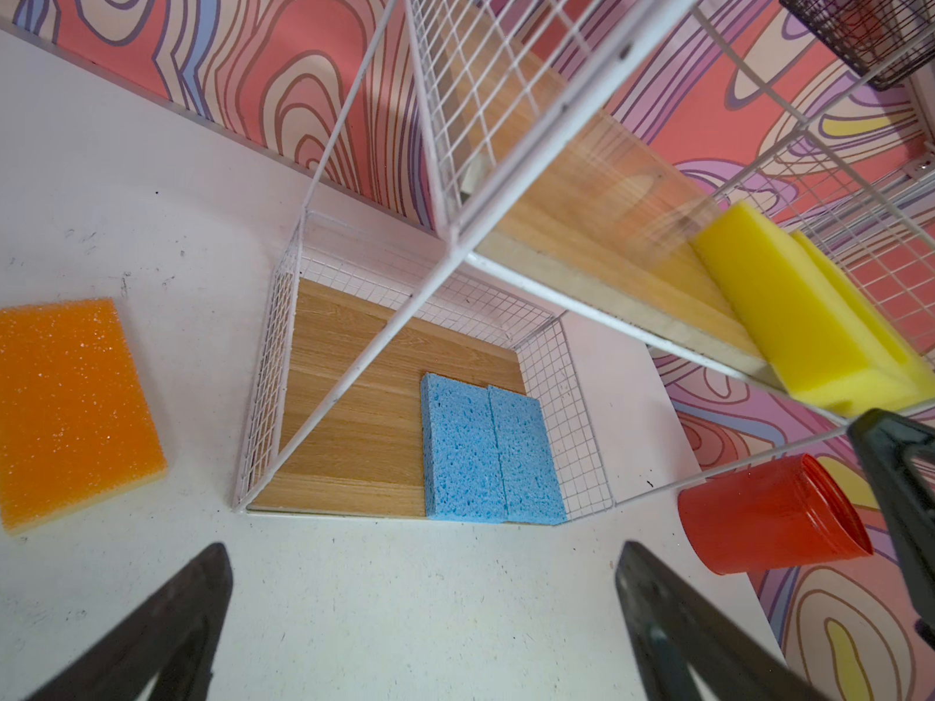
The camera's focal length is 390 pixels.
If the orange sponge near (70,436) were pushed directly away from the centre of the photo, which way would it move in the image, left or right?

Left.

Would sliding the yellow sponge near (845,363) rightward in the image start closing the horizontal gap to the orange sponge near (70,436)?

No.

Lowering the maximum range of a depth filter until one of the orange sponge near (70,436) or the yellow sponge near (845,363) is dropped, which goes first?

The orange sponge.

